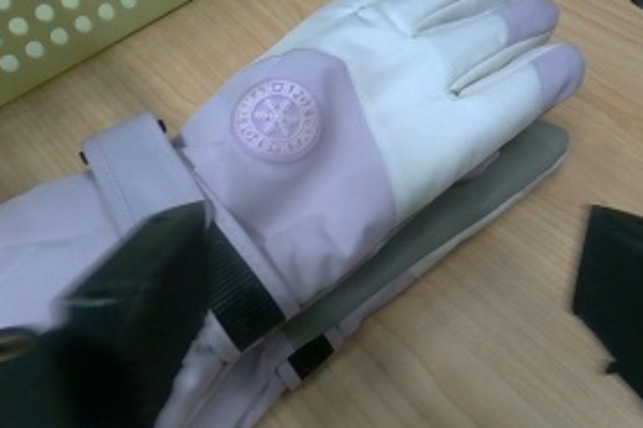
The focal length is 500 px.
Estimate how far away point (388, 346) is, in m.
0.196
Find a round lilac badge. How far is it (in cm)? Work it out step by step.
Location: (277, 113)
Edge pixels: (233, 120), (319, 120)
Span in the image = 319 - 233 = 86 px
True span ≈ 2.7 cm
Depth = focal length * true span / span in the image = 500 * 2.7 / 86 = 15.7 cm
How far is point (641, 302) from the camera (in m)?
0.073
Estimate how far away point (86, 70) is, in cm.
29.5
